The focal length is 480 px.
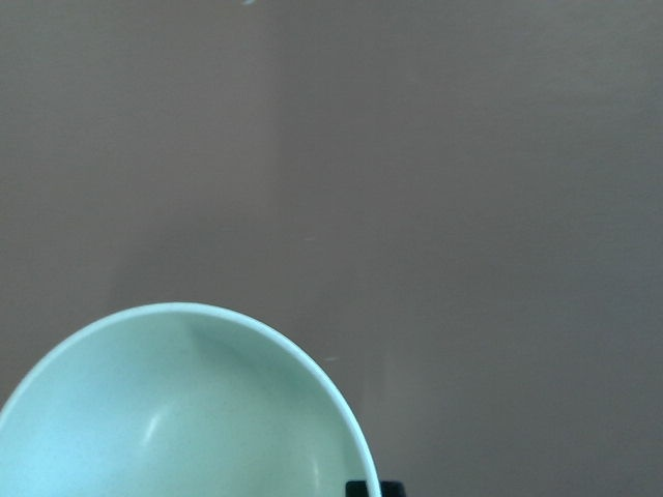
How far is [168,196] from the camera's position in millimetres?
246

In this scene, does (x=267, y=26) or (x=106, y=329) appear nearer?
(x=106, y=329)

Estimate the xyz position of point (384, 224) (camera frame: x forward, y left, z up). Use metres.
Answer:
(0.213, -0.023, 0.010)

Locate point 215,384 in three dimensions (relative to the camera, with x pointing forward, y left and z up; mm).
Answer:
(190, 46, -55)

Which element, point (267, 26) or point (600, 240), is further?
point (267, 26)

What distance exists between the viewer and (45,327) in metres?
0.263

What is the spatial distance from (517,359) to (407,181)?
0.088 meters

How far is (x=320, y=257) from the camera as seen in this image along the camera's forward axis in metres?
0.221

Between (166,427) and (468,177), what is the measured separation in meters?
0.159

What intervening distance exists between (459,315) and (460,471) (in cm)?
6.5

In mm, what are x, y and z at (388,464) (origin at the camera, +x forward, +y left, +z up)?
(208, -24, -95)

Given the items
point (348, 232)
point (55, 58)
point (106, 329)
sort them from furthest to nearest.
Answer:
point (55, 58) → point (348, 232) → point (106, 329)

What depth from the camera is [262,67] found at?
233 mm

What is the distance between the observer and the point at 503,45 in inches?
7.95

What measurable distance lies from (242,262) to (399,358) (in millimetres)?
86

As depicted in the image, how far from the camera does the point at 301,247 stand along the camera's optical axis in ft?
0.732

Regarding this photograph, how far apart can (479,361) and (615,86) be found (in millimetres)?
124

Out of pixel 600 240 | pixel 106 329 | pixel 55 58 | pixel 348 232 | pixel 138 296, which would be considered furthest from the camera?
pixel 55 58

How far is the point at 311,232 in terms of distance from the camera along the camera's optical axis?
0.222 metres

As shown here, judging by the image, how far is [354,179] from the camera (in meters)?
0.218

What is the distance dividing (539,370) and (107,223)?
0.219m

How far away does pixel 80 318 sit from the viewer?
25.7 centimetres

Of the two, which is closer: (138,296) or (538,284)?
(538,284)
